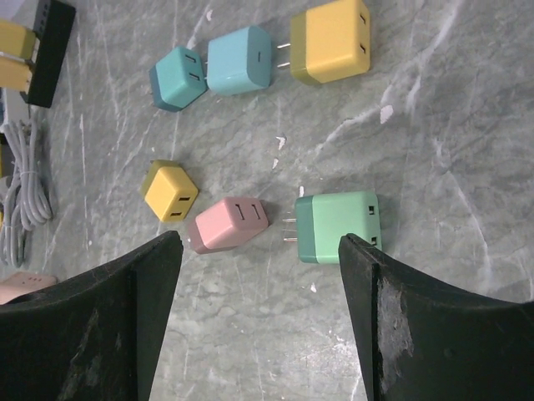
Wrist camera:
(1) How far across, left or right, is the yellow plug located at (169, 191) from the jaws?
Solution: Left: 8.6 centimetres
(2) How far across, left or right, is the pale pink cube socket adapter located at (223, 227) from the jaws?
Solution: Left: 3.1 centimetres
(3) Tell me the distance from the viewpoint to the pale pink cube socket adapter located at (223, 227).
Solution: 22.1 centimetres
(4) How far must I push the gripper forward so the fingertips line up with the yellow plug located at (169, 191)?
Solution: 10.1 centimetres
